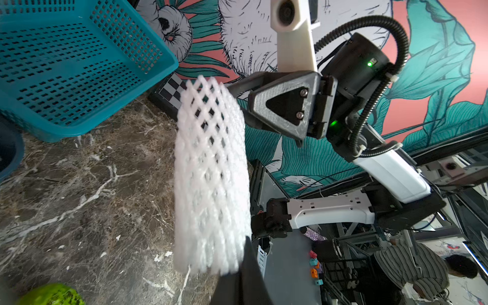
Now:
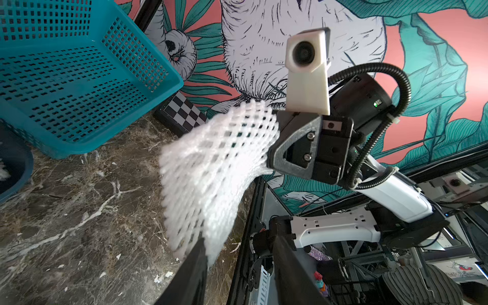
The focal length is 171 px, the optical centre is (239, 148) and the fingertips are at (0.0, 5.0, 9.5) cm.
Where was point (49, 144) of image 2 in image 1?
[40, 127]
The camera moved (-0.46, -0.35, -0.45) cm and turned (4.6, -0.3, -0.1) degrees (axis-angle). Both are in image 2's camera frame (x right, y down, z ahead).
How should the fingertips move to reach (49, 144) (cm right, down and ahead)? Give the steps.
Same point in image 1: (40, 127)
Lens distortion: small
With the camera's turn undone = (40, 127) rotated by (-4.6, 0.3, 0.1) degrees = (43, 141)
Shift in x = 43 − 49 = -6 px, too small to triangulate
Depth ≈ 20.8 cm
Right of the camera = (x − centre x) × depth / focal length = (49 − 239) × 20.8 / 171 = -23.1 cm
Down from the camera = (y − centre y) × depth / focal length = (144 − 148) × 20.8 / 171 = -0.5 cm
Offset = (right, down, depth) − fingertips = (-23.1, -0.5, 20.8) − (0.0, 5.0, 9.5) = (-23.1, -5.5, 11.3) cm
Between the fingers? no
